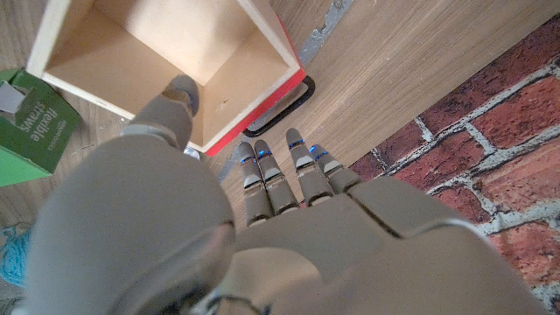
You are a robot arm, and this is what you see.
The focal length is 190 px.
Give the depth of the spot at pixel (90, 95) relative to the camera.
12.8 cm.
Camera distance of the spot at pixel (204, 87)?
23.2 cm.
Report the depth value at the spot at pixel (496, 186).
26.8 cm.
Distance of the spot at pixel (357, 35) from the lens?
22.4 cm.
